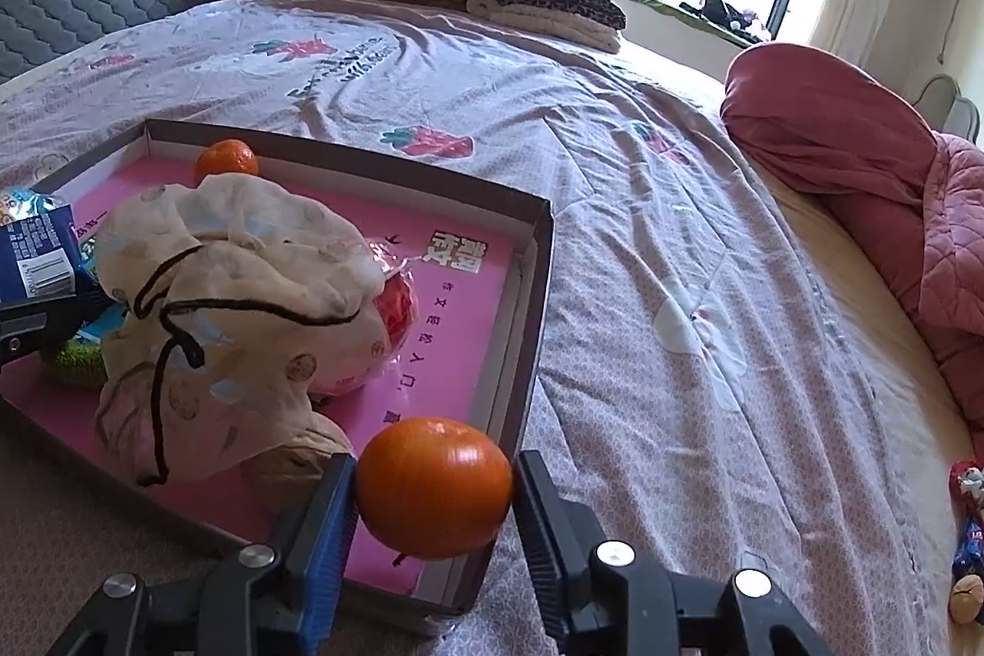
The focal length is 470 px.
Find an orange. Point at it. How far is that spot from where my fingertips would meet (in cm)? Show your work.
Where the fingertips would meet: at (443, 474), depth ≈ 12.9 cm
Orange: at (433, 485), depth ≈ 9.7 cm
Ahead = object depth - fingertip depth = 9.7 - 12.9 = -3.2 cm
Right of the fingertips ≈ -0.2 cm
Down from the fingertips ≈ -0.7 cm
Straight-line distance = sqrt(ahead^2 + right^2 + down^2) = sqrt((-3.2)^2 + (-0.2)^2 + (-0.7)^2) = 3.3 cm
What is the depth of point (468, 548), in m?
0.099
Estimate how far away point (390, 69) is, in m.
0.462
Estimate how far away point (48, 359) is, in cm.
13.7
